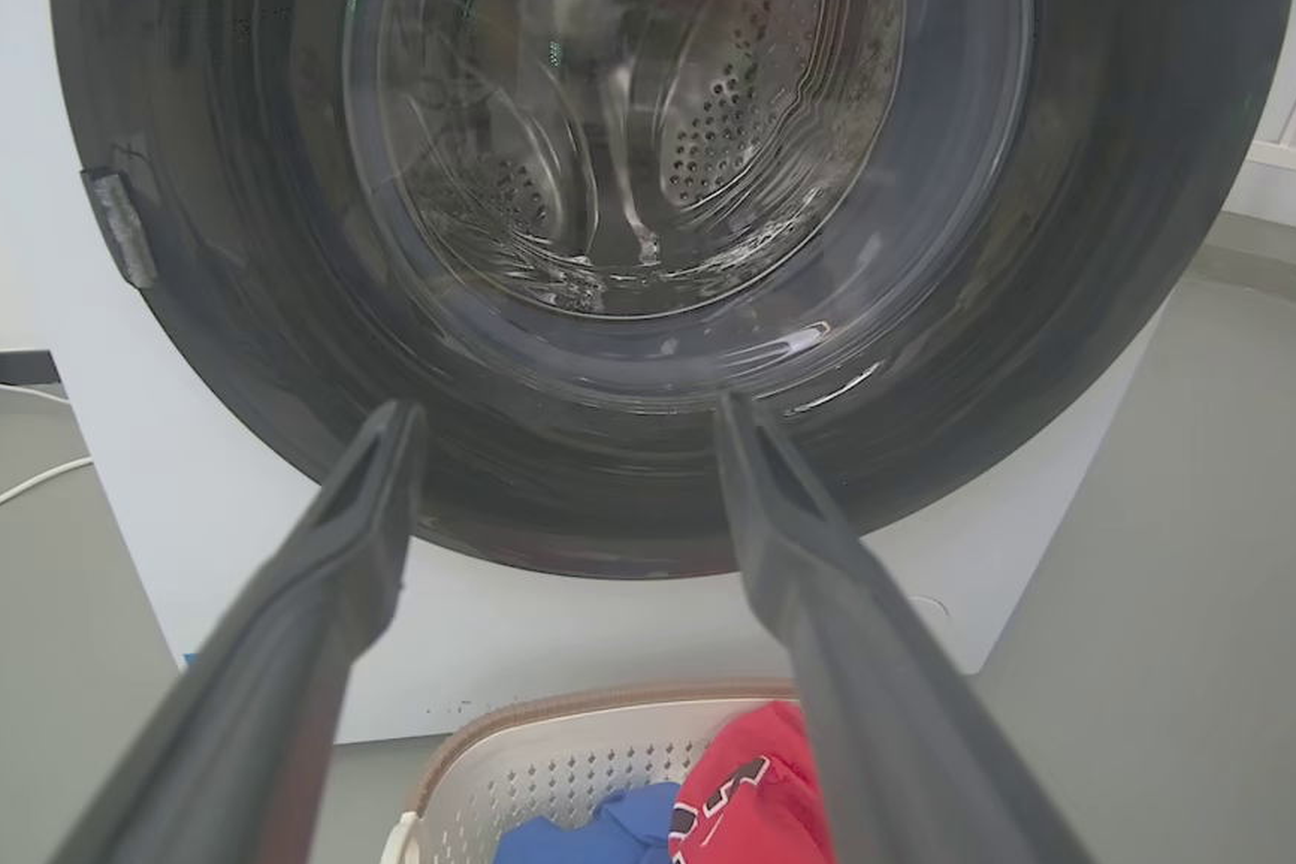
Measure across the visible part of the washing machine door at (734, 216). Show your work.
True size ≈ 48.8 cm
Edges: (96, 216), (1214, 216)
Apparent size = 1214 - 96 = 1118 px
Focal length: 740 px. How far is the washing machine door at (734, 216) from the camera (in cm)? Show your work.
Distance = focal length · true size / apparent size = 740 · 48.8 / 1118 = 32.3 cm
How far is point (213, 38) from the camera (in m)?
0.272
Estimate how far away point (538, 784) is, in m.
0.463
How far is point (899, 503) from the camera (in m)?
0.407
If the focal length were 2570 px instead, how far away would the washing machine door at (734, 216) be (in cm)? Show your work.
Distance = focal length · true size / apparent size = 2570 · 48.8 / 1118 = 112.2 cm
